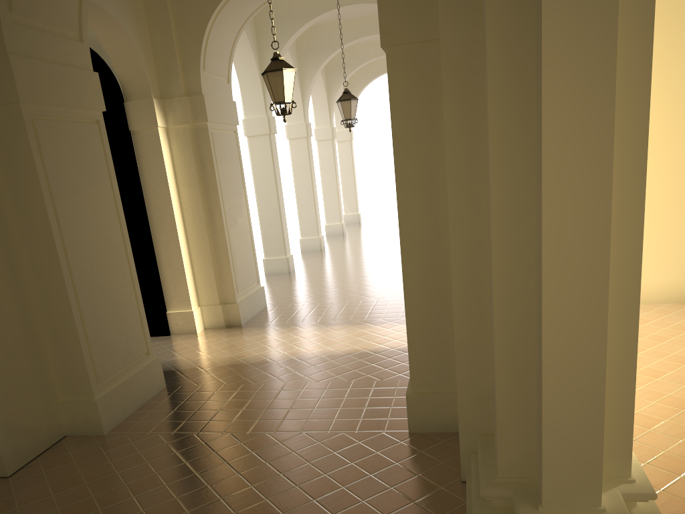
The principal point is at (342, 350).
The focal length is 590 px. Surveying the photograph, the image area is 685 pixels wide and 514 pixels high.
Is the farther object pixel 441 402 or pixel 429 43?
pixel 441 402

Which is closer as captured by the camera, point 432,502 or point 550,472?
point 550,472

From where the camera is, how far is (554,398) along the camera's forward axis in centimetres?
347

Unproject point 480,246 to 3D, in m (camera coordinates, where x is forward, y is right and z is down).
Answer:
(4.35, 1.02, -0.77)

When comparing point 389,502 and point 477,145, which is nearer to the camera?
point 477,145

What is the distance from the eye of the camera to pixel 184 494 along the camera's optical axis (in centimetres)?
528

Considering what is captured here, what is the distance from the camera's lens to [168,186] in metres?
9.97

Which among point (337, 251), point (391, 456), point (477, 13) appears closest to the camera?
point (477, 13)

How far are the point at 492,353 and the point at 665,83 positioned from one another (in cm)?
667

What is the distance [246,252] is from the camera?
11.4 metres

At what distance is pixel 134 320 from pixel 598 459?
5.89 meters

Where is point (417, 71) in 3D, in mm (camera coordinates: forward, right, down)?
(4959, 637, -2357)

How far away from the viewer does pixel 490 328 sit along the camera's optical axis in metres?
4.53

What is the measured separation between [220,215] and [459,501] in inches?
291

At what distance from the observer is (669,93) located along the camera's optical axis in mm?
8486

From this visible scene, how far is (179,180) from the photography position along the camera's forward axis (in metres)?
10.2

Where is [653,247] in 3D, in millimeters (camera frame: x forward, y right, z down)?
(9187, 4873, -1607)

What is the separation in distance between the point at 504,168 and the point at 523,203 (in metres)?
0.23

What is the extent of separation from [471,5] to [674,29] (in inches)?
245

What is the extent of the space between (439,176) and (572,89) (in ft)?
7.49

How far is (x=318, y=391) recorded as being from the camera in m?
7.34

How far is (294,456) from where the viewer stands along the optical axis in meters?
5.77

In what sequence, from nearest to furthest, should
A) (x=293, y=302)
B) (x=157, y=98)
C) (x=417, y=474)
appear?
1. (x=417, y=474)
2. (x=157, y=98)
3. (x=293, y=302)
